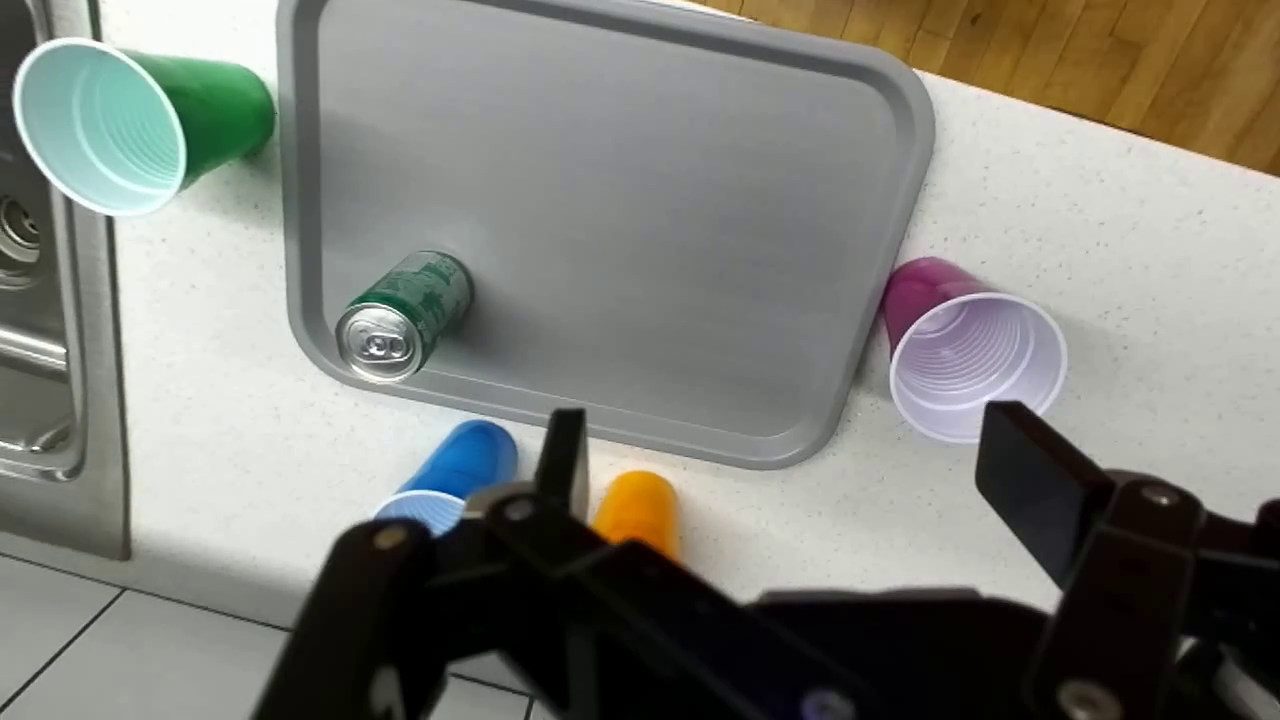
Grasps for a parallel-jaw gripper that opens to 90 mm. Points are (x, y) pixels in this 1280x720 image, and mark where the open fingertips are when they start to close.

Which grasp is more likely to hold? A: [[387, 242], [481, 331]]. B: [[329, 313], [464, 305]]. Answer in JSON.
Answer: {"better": "B", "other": "slips"}

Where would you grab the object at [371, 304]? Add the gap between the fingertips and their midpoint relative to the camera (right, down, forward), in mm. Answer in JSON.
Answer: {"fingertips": [[352, 280], [445, 364]], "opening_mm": 77, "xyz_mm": [-158, -18, 466]}

